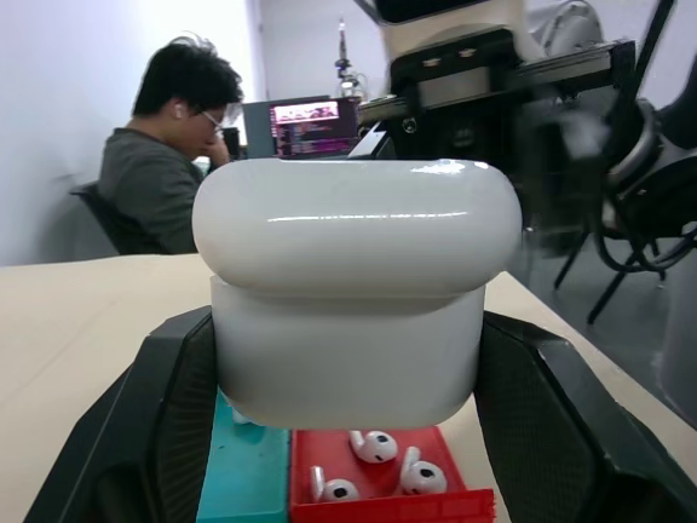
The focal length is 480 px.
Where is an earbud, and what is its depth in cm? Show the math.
Pixel: (375, 448)
Opposite edges: (352, 446), (397, 448)
Apparent size = sqrt((397 - 352)^2 + (448 - 446)^2) = 45 px
Real size ≈ 2.4 cm
Distance = focal length * real size / apparent size = 480 * 2.4 / 45 = 25.6 cm
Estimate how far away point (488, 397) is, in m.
0.088
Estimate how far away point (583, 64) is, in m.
0.144
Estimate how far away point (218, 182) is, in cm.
8.1
